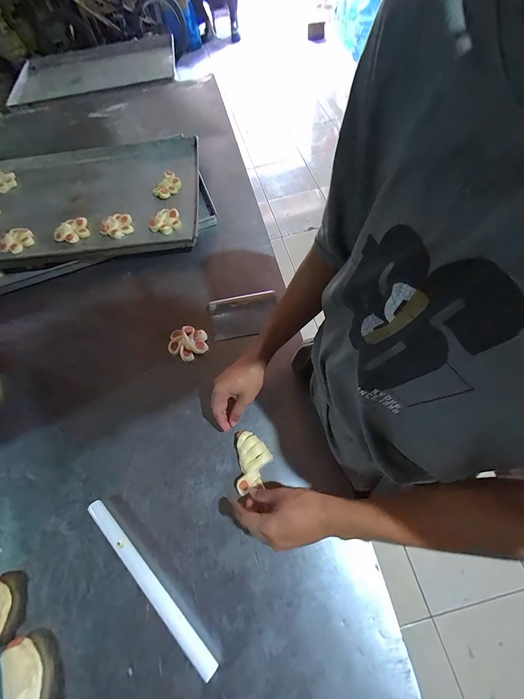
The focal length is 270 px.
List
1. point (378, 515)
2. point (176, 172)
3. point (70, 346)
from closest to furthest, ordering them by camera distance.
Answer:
point (378, 515) < point (70, 346) < point (176, 172)

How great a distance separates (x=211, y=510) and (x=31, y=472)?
34.4 centimetres

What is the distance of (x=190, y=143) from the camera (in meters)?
0.857

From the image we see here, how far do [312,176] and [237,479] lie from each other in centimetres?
237.2

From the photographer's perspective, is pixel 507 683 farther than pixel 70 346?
Yes

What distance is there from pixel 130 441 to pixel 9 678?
328mm

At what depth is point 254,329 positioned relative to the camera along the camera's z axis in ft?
1.978

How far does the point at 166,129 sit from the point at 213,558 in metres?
1.211

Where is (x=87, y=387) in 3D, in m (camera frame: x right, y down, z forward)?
(-0.430, 0.094, 0.672)

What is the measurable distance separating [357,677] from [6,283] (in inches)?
42.14

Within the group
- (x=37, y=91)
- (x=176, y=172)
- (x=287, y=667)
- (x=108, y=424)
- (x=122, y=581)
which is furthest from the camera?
(x=37, y=91)

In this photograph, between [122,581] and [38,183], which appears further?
[38,183]

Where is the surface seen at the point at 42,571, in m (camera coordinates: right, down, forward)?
(-0.359, 0.363, 0.447)

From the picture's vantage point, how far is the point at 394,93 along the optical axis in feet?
0.697

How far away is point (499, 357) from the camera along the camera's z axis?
0.583 feet

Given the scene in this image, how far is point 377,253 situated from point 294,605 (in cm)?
48.4

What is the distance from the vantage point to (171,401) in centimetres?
55.8

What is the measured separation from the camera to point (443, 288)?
7.77 inches

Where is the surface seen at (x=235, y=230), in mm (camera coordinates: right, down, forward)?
(-74, -325, 749)

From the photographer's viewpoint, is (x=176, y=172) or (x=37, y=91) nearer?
(x=176, y=172)

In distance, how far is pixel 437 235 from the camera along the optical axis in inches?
7.60

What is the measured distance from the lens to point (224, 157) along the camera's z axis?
925mm

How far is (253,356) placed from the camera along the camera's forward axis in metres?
0.465
